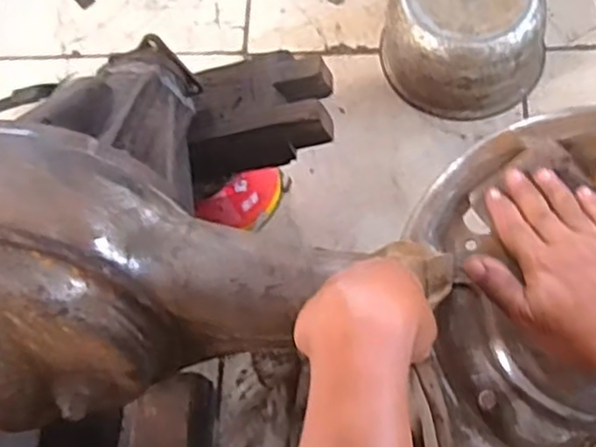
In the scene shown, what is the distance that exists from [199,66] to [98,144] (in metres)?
0.523

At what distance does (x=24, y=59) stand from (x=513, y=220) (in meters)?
0.845

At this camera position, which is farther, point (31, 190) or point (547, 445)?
point (31, 190)

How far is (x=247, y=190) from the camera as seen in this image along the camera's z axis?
0.848m

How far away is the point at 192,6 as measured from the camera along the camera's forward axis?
41.75 inches

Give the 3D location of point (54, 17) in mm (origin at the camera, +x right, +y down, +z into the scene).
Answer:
(-358, -307, 1084)

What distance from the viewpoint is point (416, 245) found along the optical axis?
0.486m

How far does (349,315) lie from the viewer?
34.3 centimetres

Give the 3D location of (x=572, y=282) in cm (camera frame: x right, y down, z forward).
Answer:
(17.3, 3.7, 40.2)

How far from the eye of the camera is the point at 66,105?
0.606 meters

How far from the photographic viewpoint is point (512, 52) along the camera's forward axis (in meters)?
0.829

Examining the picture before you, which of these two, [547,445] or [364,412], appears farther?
[547,445]

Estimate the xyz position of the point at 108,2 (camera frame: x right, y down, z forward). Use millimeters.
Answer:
(-281, -336, 1089)

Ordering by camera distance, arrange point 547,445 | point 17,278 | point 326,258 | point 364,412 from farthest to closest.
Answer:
point 326,258 → point 17,278 → point 547,445 → point 364,412

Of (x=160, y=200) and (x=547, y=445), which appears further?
(x=160, y=200)

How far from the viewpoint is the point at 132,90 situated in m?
0.645

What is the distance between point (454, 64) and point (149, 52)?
370mm

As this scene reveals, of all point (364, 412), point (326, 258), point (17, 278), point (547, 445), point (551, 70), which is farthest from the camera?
point (551, 70)

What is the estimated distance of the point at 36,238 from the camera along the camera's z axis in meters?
0.468

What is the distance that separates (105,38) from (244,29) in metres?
0.208

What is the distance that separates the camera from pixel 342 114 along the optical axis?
949mm

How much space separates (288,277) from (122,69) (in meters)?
0.296

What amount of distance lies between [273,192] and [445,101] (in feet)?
0.860
